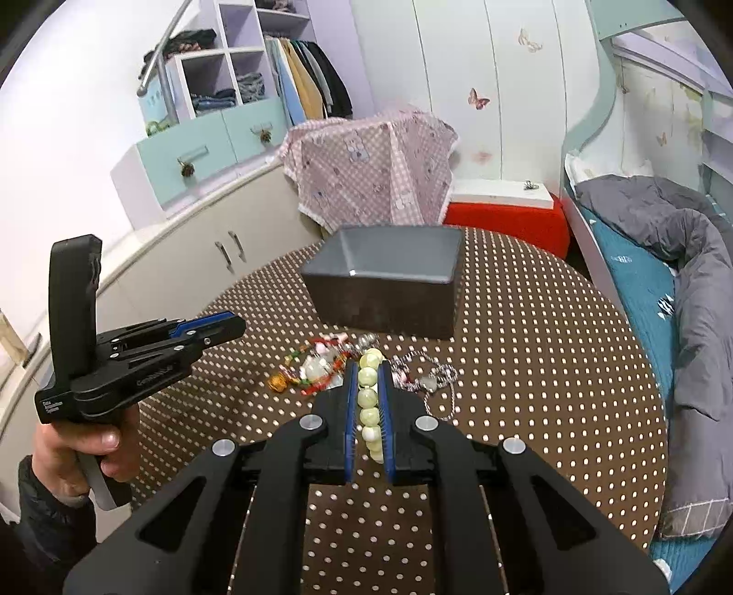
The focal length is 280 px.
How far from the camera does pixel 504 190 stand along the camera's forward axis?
4.259 ft

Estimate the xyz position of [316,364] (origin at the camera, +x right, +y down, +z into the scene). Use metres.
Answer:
(-0.044, 0.058, 0.245)

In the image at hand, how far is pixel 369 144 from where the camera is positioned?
3.031 feet

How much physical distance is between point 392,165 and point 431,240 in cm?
77.0

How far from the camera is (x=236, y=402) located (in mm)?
238

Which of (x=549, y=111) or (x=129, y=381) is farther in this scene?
(x=549, y=111)

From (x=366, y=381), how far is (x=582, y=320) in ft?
0.791

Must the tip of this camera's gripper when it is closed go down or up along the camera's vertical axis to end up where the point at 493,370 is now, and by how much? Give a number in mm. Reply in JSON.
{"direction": "down", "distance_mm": 23}

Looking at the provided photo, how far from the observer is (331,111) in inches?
49.66

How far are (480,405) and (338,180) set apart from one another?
1.060 metres

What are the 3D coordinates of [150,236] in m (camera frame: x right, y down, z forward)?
(-0.632, -0.182, 0.639)

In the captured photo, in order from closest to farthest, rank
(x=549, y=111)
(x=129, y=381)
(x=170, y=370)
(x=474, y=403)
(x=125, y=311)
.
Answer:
(x=129, y=381)
(x=170, y=370)
(x=474, y=403)
(x=125, y=311)
(x=549, y=111)

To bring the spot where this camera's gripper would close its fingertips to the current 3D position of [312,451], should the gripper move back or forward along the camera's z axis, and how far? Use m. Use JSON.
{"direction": "back", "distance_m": 0.064}

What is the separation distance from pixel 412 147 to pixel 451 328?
3.287 ft

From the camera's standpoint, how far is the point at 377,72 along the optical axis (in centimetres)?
125.9

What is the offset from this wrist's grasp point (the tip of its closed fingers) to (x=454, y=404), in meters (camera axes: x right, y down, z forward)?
(0.068, 0.045, 0.072)

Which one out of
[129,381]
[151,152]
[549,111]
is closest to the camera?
[129,381]

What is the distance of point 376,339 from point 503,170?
159.0cm

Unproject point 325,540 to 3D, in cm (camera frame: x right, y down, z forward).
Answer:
(-2.6, 15.9, 13.4)

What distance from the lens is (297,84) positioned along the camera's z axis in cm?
102.0

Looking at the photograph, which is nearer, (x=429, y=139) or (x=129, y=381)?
(x=129, y=381)

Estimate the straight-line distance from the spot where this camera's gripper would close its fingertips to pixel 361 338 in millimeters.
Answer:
140

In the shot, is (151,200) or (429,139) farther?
(429,139)

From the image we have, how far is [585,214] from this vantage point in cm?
94.0

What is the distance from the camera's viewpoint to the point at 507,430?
0.566ft

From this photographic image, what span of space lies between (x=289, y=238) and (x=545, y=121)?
1.494 metres

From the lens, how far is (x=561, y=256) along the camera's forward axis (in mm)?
1243
